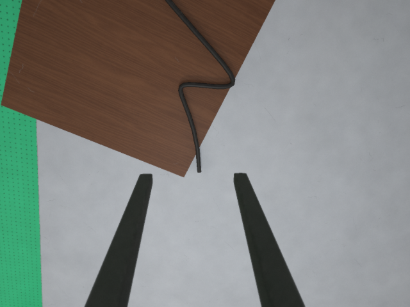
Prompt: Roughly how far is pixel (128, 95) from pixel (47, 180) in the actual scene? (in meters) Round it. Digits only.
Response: 0.20

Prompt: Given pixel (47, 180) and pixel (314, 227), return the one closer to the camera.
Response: pixel (47, 180)

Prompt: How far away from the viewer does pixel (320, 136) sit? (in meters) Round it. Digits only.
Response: 0.45

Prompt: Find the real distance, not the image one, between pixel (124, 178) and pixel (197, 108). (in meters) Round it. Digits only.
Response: 0.16

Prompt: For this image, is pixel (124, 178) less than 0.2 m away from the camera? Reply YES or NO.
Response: NO

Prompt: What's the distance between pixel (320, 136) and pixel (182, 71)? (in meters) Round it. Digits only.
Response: 0.23

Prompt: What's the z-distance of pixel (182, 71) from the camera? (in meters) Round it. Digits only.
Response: 0.40

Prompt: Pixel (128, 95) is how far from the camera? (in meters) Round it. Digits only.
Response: 0.40

